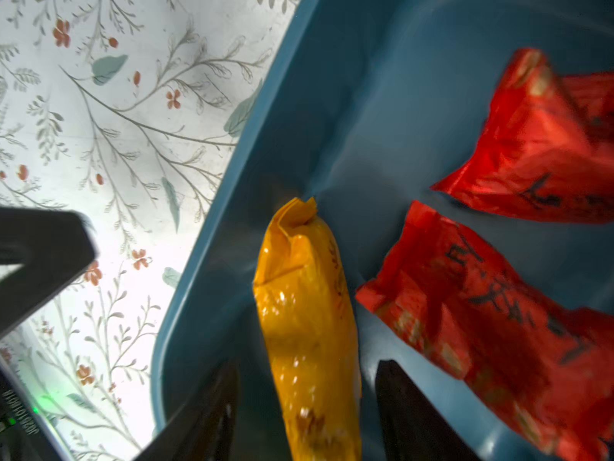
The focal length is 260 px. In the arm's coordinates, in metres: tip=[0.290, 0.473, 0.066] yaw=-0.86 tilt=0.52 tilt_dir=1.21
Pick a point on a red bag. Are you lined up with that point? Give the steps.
Red bag: pixel (580, 156)
Where the gripper would land: (335, 321)
Gap right in the picture ≈ 0.087 m
Gap up in the picture ≈ 0.072 m
Picture right, in the arm's axes = (cos(yaw), sin(yaw)) = (cos(-0.86), sin(-0.86)) = (0.652, -0.758)
Picture up, in the arm's axes = (-sin(yaw), cos(yaw)) = (0.758, 0.652)
Move = gap right · picture right + gap up · picture up = 0.087 · (0.652, -0.758) + 0.072 · (0.758, 0.652) = (0.111, -0.019) m
Goal = tip + move = (0.290, 0.473) + (0.111, -0.019) = (0.401, 0.454) m
Distance to move = √(0.111² + (-0.019)²) = 0.113 m
Lined up (within 0.02 m)? 0.113 ≥ 0.02, so no
